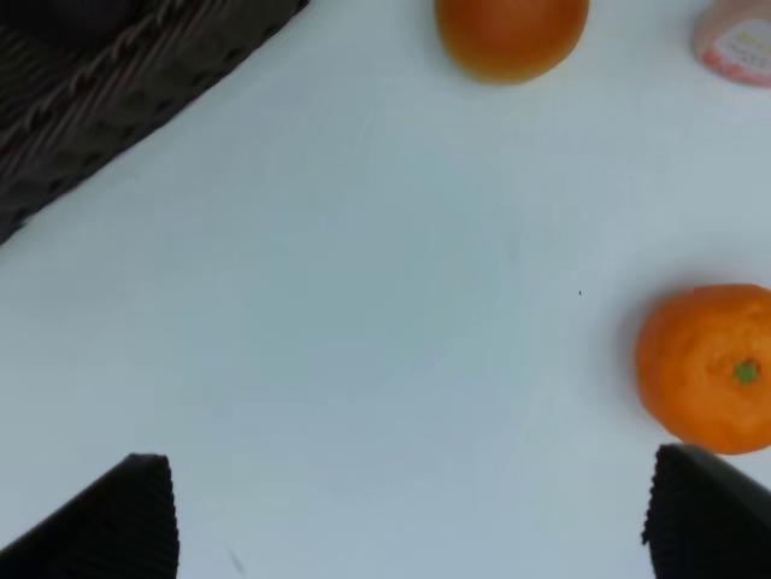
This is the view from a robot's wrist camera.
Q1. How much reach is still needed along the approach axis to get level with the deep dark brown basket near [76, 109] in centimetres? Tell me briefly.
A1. 14.7 cm along the approach axis.

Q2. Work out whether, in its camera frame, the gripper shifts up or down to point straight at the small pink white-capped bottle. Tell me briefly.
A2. Move up in the image.

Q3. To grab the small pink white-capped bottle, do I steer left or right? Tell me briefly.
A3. My answer: right.

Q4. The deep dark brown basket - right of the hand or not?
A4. Nope

